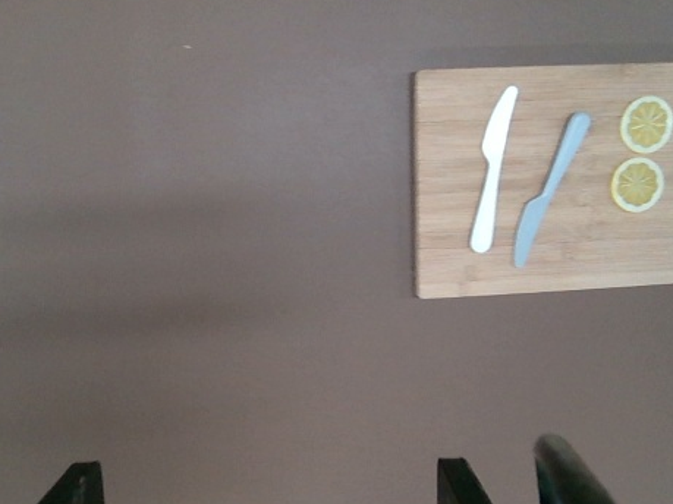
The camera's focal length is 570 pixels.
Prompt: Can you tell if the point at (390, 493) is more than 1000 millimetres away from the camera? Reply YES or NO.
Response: NO

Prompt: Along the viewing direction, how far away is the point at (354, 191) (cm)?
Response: The depth is 60.2 centimetres.

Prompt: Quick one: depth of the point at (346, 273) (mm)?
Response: 615 millimetres.

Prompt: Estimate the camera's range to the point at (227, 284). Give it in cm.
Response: It's 60.1 centimetres away.

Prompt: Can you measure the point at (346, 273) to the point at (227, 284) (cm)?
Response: 12.8 centimetres or so.

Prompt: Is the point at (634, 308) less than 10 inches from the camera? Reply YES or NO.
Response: NO

